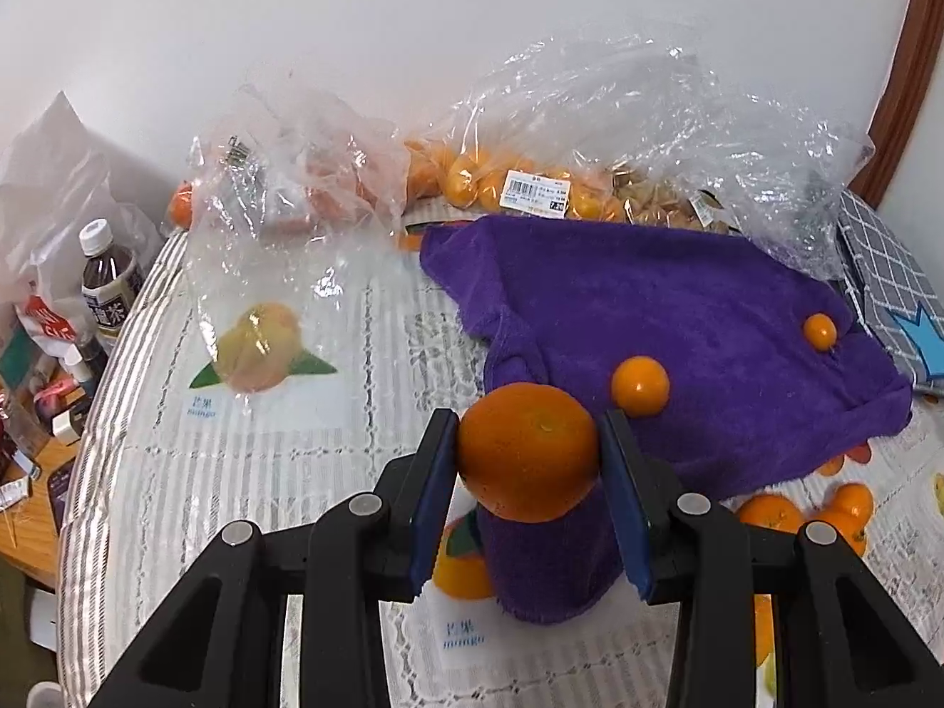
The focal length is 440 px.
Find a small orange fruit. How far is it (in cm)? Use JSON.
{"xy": [639, 386], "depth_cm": 22.7}
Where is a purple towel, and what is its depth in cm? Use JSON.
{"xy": [568, 299], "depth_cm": 30.8}
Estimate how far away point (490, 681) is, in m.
0.127
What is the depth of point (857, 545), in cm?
15.7
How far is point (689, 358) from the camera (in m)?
0.289
